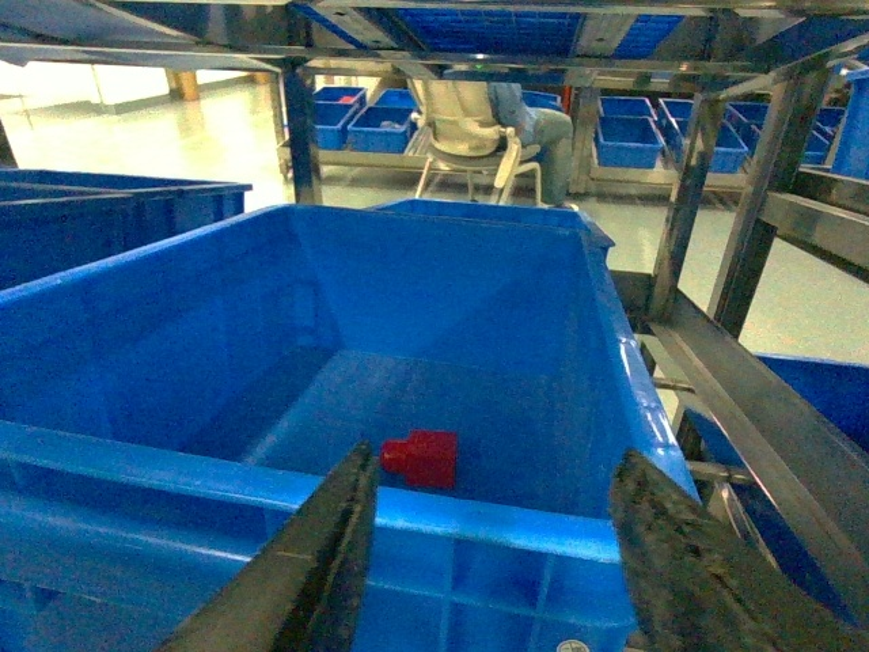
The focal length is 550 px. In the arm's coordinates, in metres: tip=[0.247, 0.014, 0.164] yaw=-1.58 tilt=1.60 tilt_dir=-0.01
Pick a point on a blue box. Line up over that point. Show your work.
Blue box: pixel (474, 523)
Where the gripper would land: below the image
Error right in the image: about 0.000 m
Error up in the image: about 0.027 m
Image right, in the arm's axes = (cos(yaw), sin(yaw)) = (cos(-1.58), sin(-1.58)) = (-0.009, -1.000)
Image up, in the arm's axes = (-sin(yaw), cos(yaw)) = (1.000, -0.009)
Move = error right * image right + error up * image up = 0.000 * (-0.009, -1.000) + 0.027 * (1.000, -0.009) = (0.027, 0.000) m
Target = tip + move = (0.247, 0.014) + (0.027, 0.000) = (0.274, 0.014) m
Distance to move = sqrt(0.027^2 + 0.000^2) = 0.027 m
Lined up before the move (within 0.02 m)? 0.027 >= 0.02, so no
